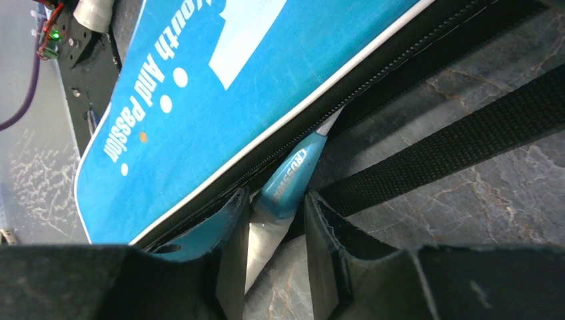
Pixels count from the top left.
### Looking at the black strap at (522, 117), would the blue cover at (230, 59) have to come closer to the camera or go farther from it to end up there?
closer

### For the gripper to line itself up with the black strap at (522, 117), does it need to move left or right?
right

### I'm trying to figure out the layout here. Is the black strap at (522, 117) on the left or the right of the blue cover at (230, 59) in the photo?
right

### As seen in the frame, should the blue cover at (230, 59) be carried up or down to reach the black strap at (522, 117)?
down

